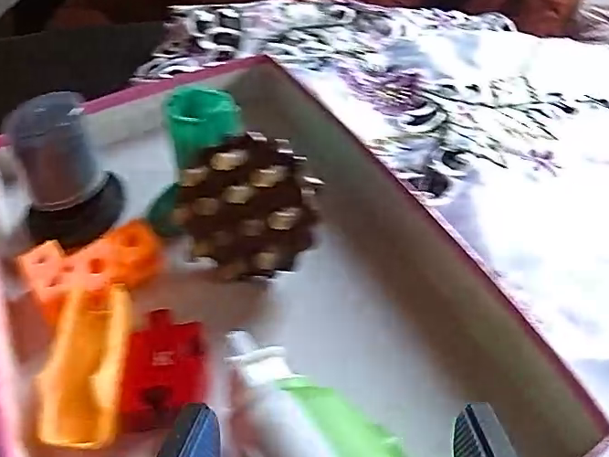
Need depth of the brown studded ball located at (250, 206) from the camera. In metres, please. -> The brown studded ball located at (250, 206) sits 0.221 m from the camera.
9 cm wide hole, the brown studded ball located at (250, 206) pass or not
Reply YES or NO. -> YES
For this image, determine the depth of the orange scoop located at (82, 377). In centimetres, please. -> From where the picture was taken, the orange scoop located at (82, 377) is about 18.9 cm away.
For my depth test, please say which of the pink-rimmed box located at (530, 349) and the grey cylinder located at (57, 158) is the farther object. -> Ranking the pink-rimmed box located at (530, 349) and the grey cylinder located at (57, 158) by depth, the farther comes out as the grey cylinder.
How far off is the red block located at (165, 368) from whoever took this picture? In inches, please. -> From the viewpoint of this photo, the red block located at (165, 368) is 7.8 in away.
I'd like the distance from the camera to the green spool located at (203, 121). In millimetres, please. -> Along the camera's viewing axis, the green spool located at (203, 121) is 238 mm out.
